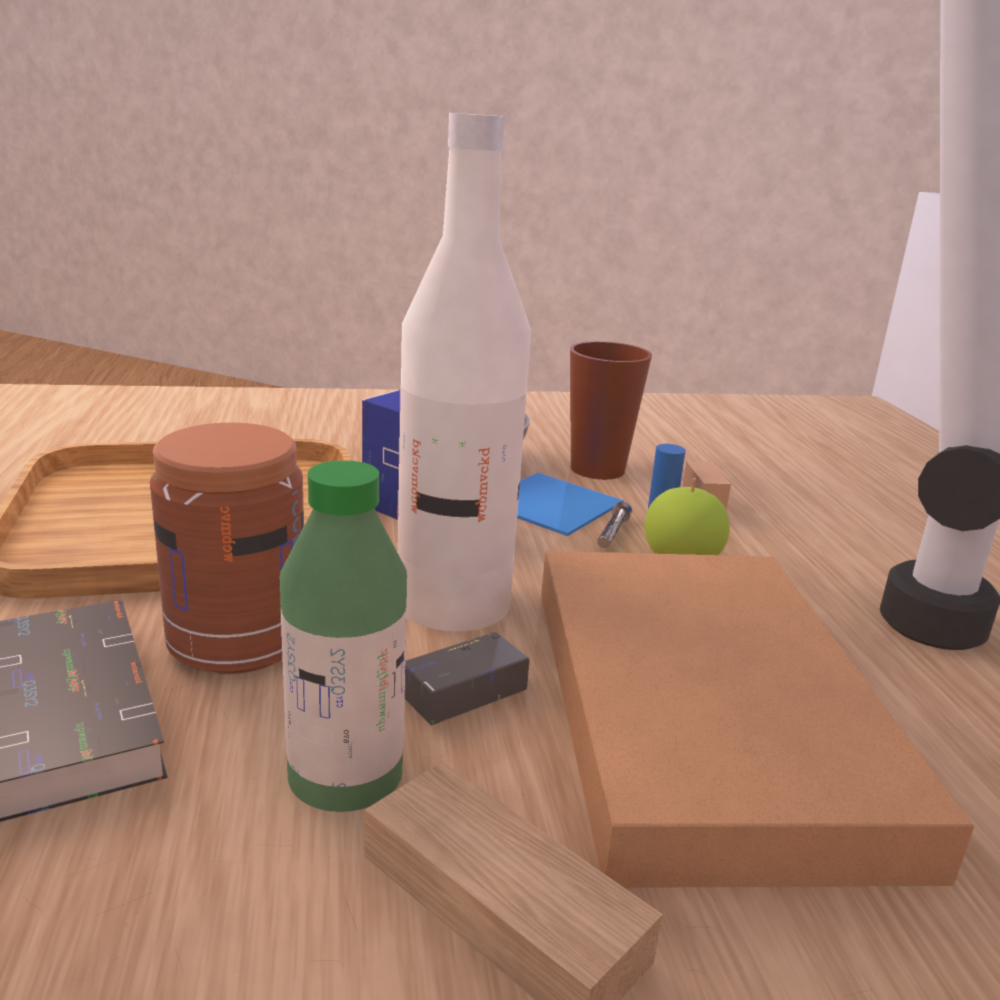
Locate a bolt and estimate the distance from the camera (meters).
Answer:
[614, 523], 0.712 meters

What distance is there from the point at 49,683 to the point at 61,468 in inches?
13.85

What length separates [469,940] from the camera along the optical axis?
0.361 meters

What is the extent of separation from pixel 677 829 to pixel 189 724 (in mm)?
256

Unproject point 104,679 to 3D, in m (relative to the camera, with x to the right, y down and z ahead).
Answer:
(-0.204, 0.093, 0.470)

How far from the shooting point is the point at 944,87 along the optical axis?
51.8cm

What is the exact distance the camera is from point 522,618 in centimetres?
59.5

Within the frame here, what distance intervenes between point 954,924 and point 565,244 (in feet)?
10.269

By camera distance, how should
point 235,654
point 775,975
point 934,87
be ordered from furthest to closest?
point 934,87
point 235,654
point 775,975

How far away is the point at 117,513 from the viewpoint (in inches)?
27.36

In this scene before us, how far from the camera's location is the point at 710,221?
308.2 cm

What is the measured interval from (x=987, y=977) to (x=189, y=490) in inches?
16.55

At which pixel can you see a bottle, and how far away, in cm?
(343, 645), 38.8 cm

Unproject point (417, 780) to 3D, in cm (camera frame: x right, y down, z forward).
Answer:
(-3.7, 12.6, 40.9)

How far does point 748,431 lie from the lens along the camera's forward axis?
985 millimetres

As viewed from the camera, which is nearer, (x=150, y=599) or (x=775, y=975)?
(x=775, y=975)

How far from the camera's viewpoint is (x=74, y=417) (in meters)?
0.894

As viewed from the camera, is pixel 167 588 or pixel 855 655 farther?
pixel 855 655

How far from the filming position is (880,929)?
0.381 metres
